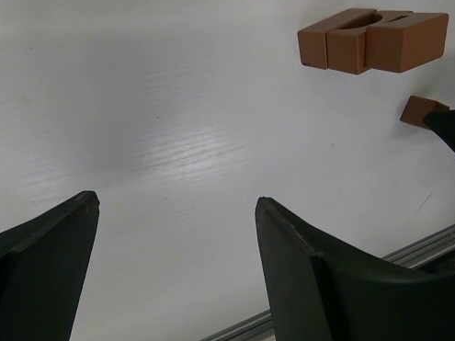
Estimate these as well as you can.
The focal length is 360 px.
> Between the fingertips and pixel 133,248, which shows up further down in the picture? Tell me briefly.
Pixel 133,248 is further down in the picture.
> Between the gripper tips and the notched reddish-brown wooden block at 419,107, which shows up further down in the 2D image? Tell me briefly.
In the 2D image, the gripper tips appear further down.
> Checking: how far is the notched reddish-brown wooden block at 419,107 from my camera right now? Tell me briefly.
The depth is 38.5 cm.
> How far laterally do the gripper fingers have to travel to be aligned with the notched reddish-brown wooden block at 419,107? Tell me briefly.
From here, 25.2 cm to the right.
